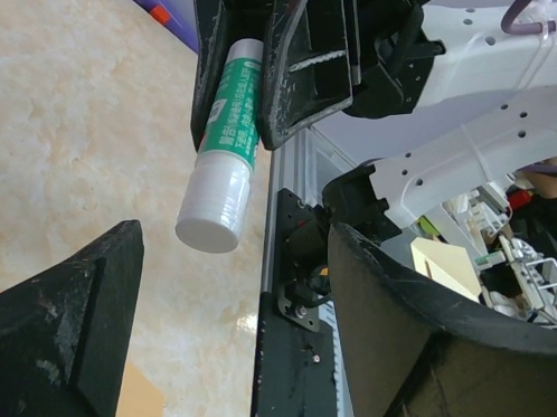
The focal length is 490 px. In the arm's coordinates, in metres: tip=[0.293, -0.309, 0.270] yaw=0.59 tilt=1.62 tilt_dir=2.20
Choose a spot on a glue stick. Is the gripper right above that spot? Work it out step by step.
Glue stick: at (208, 228)
Where the gripper would land: (231, 236)
Gap right in the image ≈ -0.011 m
Gap up in the image ≈ -0.004 m
Image right, in the arm's axes = (cos(yaw), sin(yaw)) = (cos(0.59), sin(0.59)) = (0.831, 0.556)
Image up, in the arm's axes = (-sin(yaw), cos(yaw)) = (-0.556, 0.831)
Move = gap right × image right + gap up × image up = -0.011 × (0.831, 0.556) + (-0.004) × (-0.556, 0.831) = (-0.007, -0.009) m
Target = tip + move = (0.293, -0.309) + (-0.007, -0.009) = (0.286, -0.318) m
Distance to move = √((-0.007)² + (-0.009)²) = 0.011 m
Lined up (within 0.02 m)? 0.011 < 0.02, so yes
